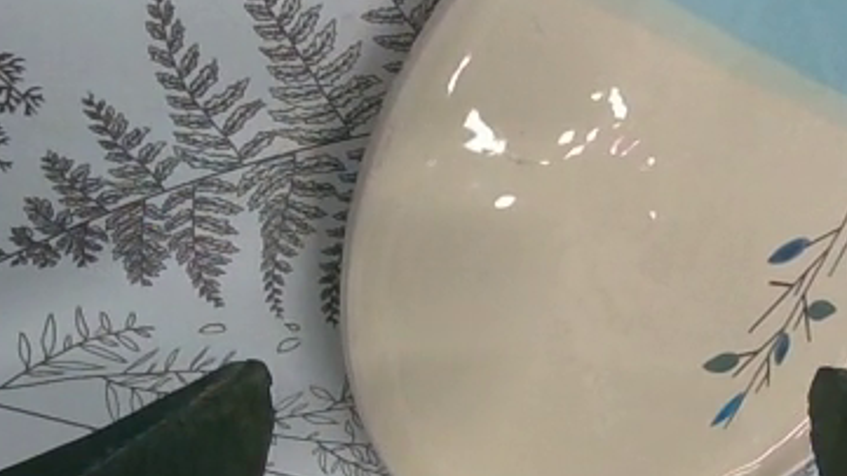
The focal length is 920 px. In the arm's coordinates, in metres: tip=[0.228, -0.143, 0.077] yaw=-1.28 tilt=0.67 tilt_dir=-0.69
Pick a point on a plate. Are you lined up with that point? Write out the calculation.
Plate: pixel (693, 132)
Spot straight below the gripper: (400, 256)
Offset right in the picture ≈ 0.076 m
Offset up in the picture ≈ 0.012 m
Picture right, in the arm's axes = (cos(yaw), sin(yaw)) = (cos(-1.28), sin(-1.28)) = (0.287, -0.958)
Picture up, in the arm's axes = (-sin(yaw), cos(yaw)) = (0.958, 0.287)
Move = offset right * picture right + offset up * picture up = 0.076 * (0.287, -0.958) + 0.012 * (0.958, 0.287) = (0.033, -0.069) m
New position = tip + move = (0.228, -0.143) + (0.033, -0.069) = (0.261, -0.212) m
Length of the move = sqrt(0.033^2 + (-0.069)^2) = 0.076 m
Lined up (within 0.02 m)? 0.076 >= 0.02, so no
